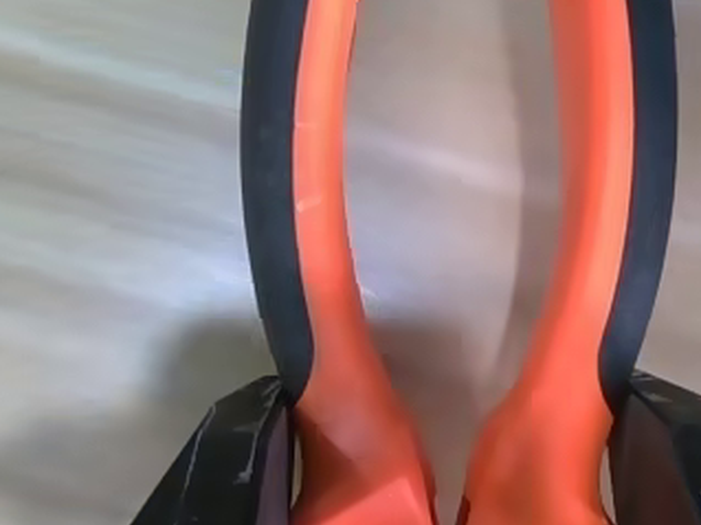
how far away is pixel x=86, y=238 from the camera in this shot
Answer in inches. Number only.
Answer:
4.8
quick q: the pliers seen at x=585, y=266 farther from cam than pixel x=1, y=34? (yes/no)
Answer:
no
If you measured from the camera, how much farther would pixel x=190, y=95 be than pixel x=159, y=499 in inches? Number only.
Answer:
1.5
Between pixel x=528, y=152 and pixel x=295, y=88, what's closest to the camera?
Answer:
pixel x=295, y=88
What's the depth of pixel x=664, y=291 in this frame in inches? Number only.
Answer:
5.0
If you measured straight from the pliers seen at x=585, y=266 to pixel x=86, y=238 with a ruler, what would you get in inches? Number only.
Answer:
2.7
